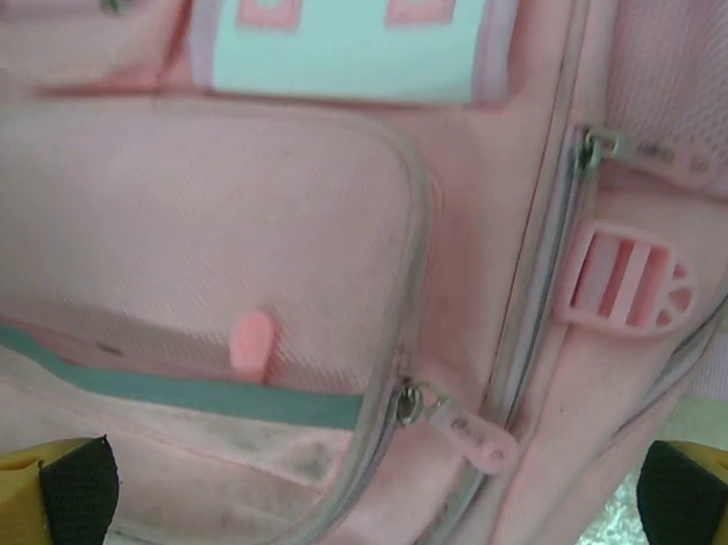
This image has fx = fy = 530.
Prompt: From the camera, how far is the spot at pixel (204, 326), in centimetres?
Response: The spot at pixel (204, 326) sits about 18.2 cm away.

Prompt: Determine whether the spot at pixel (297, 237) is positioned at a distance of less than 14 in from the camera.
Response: yes

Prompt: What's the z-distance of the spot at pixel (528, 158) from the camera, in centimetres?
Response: Somewhere near 15.5 cm.

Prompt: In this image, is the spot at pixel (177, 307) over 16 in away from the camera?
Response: no

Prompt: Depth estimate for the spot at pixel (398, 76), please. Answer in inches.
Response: 6.7 in or so.

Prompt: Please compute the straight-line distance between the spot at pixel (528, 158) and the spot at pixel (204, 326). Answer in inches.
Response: Somewhere around 4.6 in.

